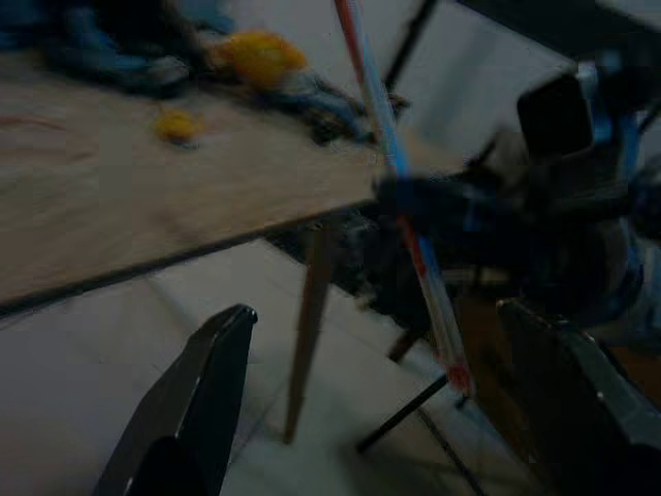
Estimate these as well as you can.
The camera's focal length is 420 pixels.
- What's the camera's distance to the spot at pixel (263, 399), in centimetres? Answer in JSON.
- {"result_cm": 99.8}
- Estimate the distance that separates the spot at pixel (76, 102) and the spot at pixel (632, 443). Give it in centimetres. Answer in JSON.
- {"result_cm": 35.9}
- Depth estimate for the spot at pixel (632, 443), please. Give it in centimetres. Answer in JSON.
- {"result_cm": 6.2}
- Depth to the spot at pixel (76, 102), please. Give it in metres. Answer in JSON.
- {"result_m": 0.298}
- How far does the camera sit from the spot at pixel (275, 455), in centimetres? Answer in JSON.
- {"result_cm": 90.1}
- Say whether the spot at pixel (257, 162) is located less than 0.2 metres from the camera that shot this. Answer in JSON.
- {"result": false}
